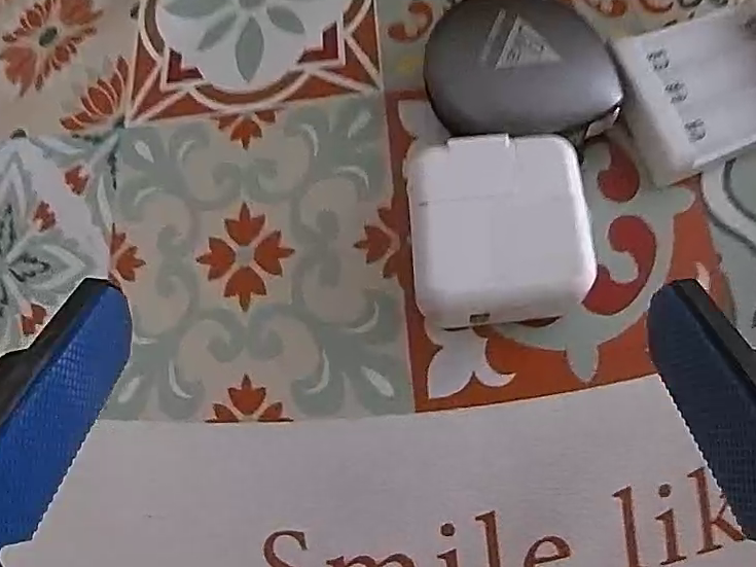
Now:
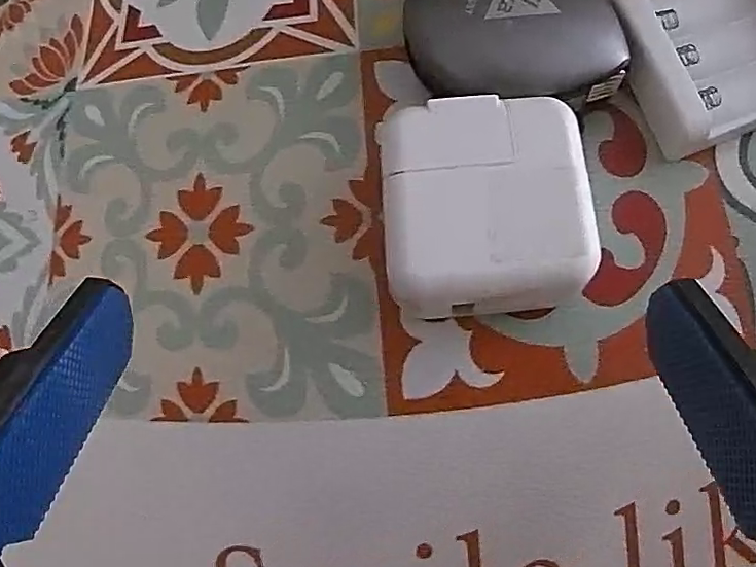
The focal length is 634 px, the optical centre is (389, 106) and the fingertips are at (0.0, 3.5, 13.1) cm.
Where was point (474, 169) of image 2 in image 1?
[487, 199]
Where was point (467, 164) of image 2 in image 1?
[481, 195]
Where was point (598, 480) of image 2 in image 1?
[600, 467]
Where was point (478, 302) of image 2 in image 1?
[493, 312]
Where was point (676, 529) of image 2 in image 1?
[668, 510]
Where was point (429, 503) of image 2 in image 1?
[451, 488]
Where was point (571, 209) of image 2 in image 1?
[570, 233]
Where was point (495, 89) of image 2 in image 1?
[505, 129]
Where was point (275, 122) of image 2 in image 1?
[310, 158]
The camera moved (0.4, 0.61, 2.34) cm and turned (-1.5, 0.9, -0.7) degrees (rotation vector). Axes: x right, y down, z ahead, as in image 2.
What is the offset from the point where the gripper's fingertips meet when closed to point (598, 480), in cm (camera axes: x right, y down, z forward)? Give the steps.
Match in image 1: (600, 467)
Lens distortion: large, but it mostly cancels out here
Corrected for the turn = (600, 467) rotated by (1.5, -0.9, 0.7) degrees = (582, 446)
Shift in y = 446 - 480 = -34 px
Pixels from centre = 446 - 106 = 340 px
Depth = (focal length * move down - pixels from centre * move ahead) / shift = (634 * 0.61 - 340 * 2.34) / (-34) = (386.74 - 795.6) / (-34) = -408.86 / (-34) = 12.0 cm
Right of the camera: about 4.7 cm
Down from the camera: about 8.5 cm
From the fingertips = (right, down, depth) - fingertips = (4.7, 8.5, 12.0) - (0.0, 3.5, 13.1) = (4.7, 5.0, -1.1) cm
Is that point where the fingertips would close? no
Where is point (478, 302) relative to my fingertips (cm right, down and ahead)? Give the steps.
Match in image 1: (493, 312)
Lens distortion: small
Corrected for the turn = (493, 312) rotated by (1.5, -0.9, 0.7) degrees = (480, 295)
Shift in y = 295 - 302 = -7 px, too small to triangulate
Depth: about 12.7 cm
Right of the camera: about 1.9 cm
Down from the camera: about 4.1 cm
From the fingertips = (right, down, depth) - fingertips = (1.9, 4.1, 12.7) - (0.0, 3.5, 13.1) = (1.9, 0.6, -0.4) cm
Is that point where the fingertips would close? yes
